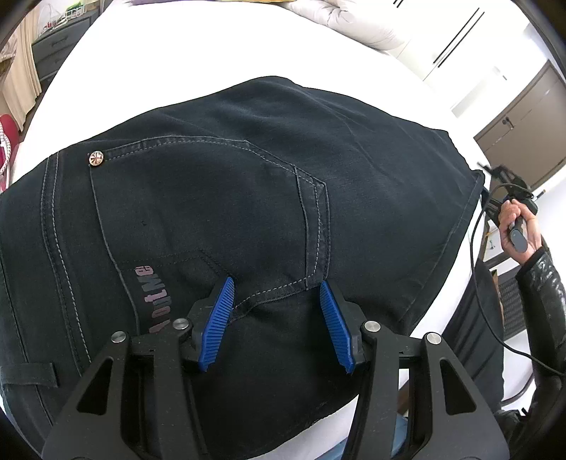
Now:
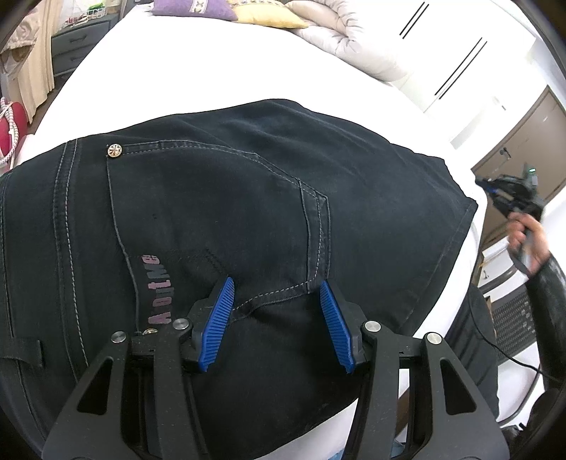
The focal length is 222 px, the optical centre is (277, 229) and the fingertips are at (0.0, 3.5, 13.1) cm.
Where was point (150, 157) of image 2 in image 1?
[134, 160]
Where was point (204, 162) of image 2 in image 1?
[191, 157]
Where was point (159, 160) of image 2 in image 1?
[144, 161]
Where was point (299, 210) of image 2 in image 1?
[296, 200]
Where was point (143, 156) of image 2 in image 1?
[127, 159]
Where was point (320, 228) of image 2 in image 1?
[318, 219]
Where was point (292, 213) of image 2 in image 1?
[287, 204]
